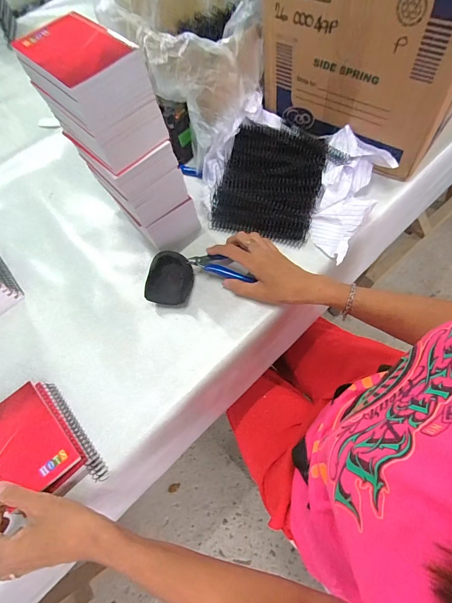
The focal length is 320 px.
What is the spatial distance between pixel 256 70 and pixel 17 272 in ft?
1.621

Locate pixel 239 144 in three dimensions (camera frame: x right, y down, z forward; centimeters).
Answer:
(2.4, -25.7, 54.7)

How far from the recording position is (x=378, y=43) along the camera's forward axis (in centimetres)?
40.1

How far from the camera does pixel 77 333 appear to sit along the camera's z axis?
481 mm

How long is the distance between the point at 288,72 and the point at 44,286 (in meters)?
0.500

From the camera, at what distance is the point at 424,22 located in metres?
0.356

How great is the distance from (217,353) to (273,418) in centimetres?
20.1

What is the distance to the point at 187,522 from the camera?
100.1 centimetres

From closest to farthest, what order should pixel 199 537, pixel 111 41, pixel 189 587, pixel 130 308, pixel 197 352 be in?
pixel 189 587 < pixel 111 41 < pixel 197 352 < pixel 130 308 < pixel 199 537

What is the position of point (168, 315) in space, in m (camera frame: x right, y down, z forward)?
(-0.083, 0.022, 0.475)

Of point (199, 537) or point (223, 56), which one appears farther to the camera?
point (199, 537)

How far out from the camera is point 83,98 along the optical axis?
32.1 centimetres

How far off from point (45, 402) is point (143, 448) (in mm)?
136

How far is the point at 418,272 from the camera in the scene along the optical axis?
4.054 ft

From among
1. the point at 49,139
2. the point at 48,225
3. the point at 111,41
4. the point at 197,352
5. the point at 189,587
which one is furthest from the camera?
the point at 49,139

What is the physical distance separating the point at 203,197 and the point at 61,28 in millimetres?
261

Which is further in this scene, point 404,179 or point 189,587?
point 404,179

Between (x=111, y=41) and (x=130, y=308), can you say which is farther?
(x=130, y=308)

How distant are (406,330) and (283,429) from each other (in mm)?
255

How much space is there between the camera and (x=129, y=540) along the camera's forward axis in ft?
1.025

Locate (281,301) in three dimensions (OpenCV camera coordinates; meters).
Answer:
(0.077, 0.002, 0.437)

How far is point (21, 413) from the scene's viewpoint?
1.331ft

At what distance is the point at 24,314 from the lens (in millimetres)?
506
